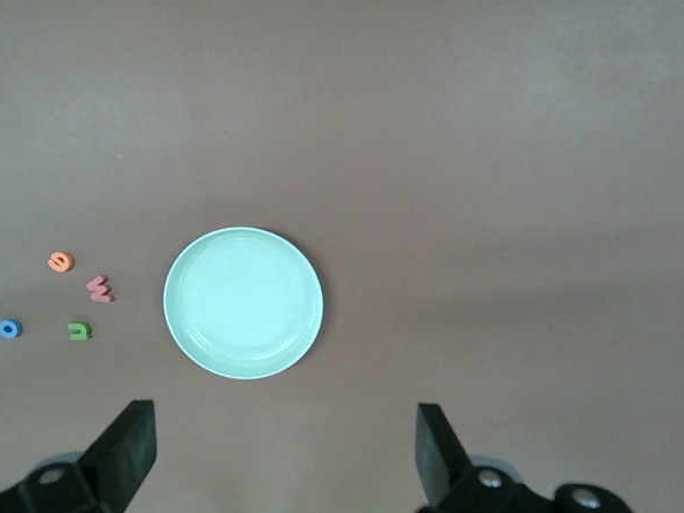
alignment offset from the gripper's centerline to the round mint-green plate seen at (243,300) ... left 8.3 centimeters / down 5.1 centimeters
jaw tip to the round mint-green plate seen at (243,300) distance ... 41.9 centimeters
